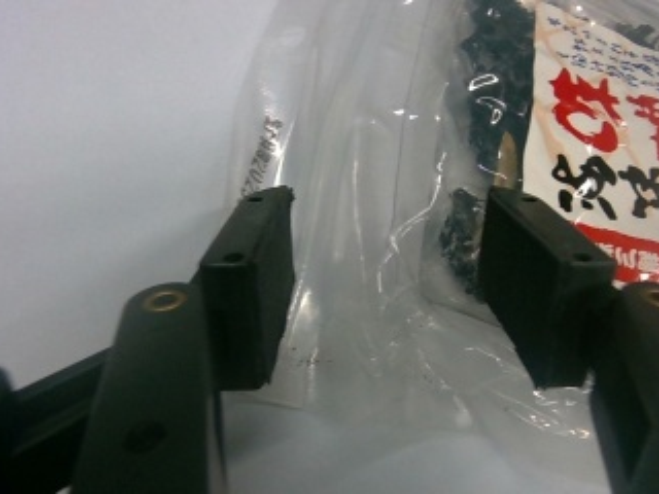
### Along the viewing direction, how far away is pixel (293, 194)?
The depth is 10.8 centimetres.

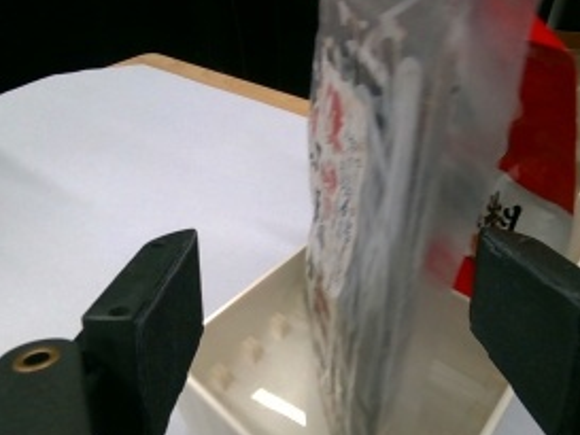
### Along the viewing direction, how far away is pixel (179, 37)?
The depth is 161.8 centimetres.

